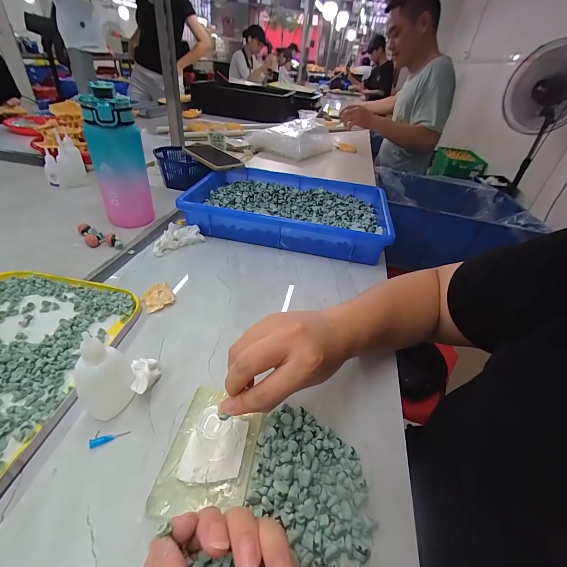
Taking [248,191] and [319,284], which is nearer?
[319,284]

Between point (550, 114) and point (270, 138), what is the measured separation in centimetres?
219.4

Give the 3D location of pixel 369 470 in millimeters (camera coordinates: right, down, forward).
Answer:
(73, 158, 253)

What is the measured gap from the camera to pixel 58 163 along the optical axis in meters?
0.627

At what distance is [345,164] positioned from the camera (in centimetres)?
109.1

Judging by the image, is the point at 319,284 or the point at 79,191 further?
the point at 79,191

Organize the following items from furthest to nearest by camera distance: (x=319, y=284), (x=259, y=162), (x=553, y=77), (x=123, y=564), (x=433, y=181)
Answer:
(x=553, y=77)
(x=433, y=181)
(x=259, y=162)
(x=319, y=284)
(x=123, y=564)

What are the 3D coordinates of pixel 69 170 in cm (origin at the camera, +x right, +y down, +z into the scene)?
(-47.0, -24.8, 65.4)

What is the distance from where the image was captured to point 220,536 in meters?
0.156

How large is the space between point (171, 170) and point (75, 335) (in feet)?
1.527

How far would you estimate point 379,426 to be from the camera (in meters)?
0.289

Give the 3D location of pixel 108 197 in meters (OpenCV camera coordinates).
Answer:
(-0.296, -0.145, 0.504)

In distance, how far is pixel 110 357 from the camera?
0.248 m

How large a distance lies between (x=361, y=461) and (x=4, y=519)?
26.7cm

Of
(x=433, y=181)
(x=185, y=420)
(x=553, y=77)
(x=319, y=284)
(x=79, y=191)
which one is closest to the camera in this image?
(x=185, y=420)

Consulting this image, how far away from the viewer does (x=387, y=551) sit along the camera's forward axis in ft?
0.701

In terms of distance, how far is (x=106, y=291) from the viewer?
389mm

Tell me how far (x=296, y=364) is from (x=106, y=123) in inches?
17.86

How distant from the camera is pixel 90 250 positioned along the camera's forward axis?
473mm

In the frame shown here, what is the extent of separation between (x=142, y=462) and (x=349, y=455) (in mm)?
172

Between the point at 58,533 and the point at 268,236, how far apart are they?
0.424 m

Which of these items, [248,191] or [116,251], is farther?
[248,191]

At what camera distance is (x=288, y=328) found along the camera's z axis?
0.225 m
